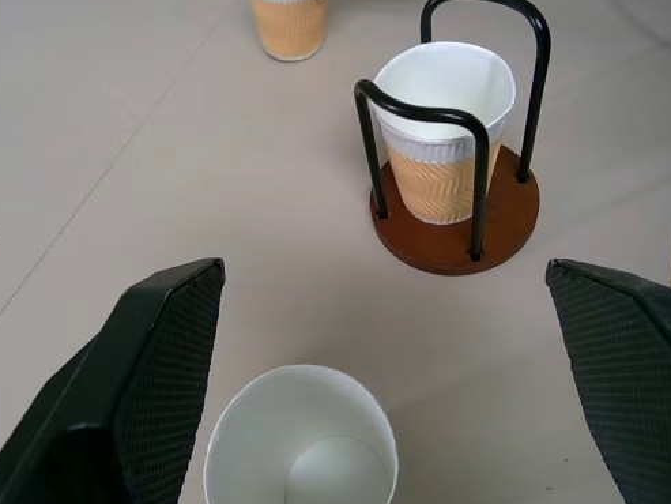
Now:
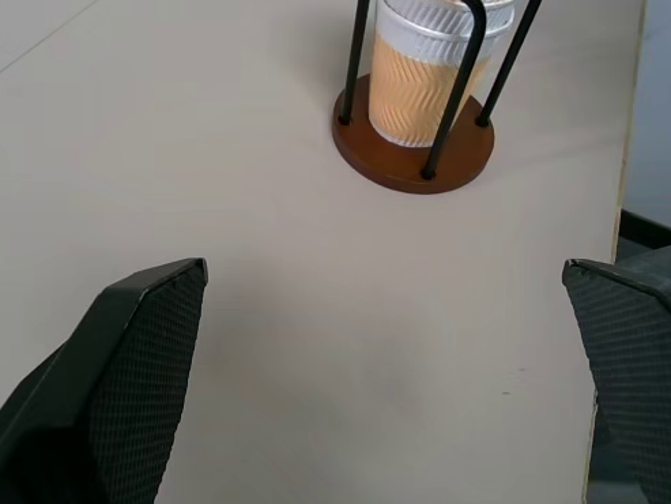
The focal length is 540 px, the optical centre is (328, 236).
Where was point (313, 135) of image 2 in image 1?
[358, 229]
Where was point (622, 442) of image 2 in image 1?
on the gripper
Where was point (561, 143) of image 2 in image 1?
[615, 183]
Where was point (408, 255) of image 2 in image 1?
[461, 343]
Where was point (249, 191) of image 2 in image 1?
[305, 300]
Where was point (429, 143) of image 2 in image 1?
[468, 219]
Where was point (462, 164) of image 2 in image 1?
[507, 230]
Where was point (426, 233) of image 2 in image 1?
[477, 316]
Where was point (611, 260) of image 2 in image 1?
out of view
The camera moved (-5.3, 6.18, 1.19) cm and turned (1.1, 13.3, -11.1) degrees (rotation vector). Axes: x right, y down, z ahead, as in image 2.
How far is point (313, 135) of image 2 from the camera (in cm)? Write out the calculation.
Same point in image 1: (358, 229)
Lens distortion: small
With the camera's turn undone = (358, 229) rotated by (-1.1, -13.3, 11.1) degrees = (232, 233)
Shift in y = 233 - 135 = 98 px
Pixels from centre = 233 - 236 = -3 px
Depth = (focal length * move down - pixels from centre * move ahead) / shift = (540 * 6.18 - (-3) * 1.19) / 98 = (3337.2 - (-3.57)) / 98 = 3340.77 / 98 = 34.1 cm
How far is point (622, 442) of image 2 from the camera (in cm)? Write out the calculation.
Same point in image 1: it moves with the camera, so can't triangulate
Depth: about 8.3 cm
